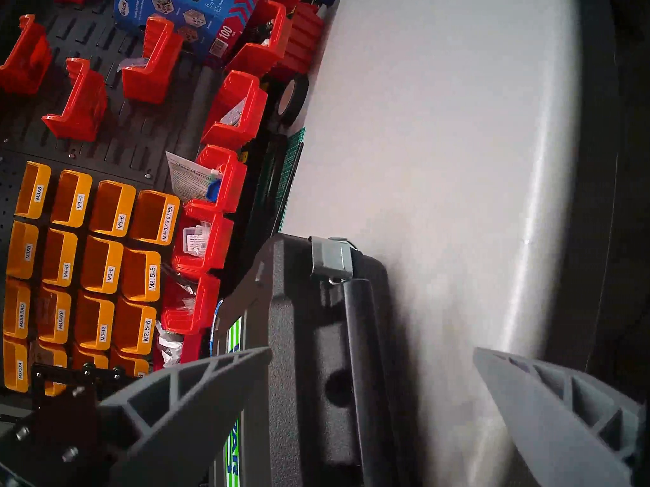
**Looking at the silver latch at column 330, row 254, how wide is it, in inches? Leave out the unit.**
1.2

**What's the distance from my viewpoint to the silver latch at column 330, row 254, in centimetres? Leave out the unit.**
23.3

